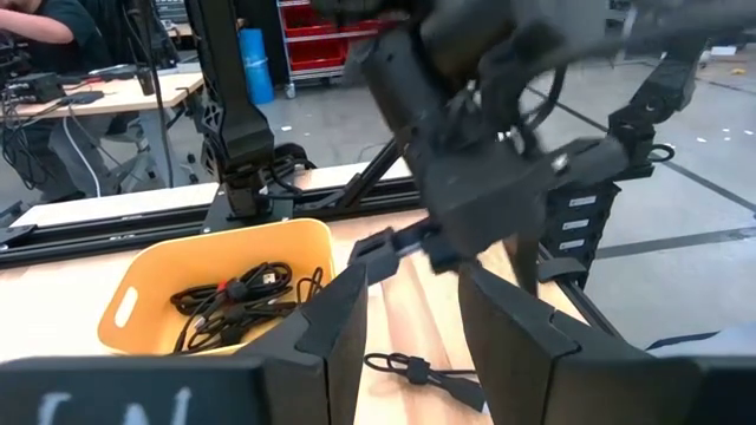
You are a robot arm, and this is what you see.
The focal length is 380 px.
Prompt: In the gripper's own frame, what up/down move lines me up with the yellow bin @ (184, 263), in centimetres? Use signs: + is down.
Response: 13.9

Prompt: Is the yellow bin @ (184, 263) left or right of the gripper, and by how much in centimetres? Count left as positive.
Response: 23.0

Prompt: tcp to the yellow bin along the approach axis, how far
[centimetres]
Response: 28.2

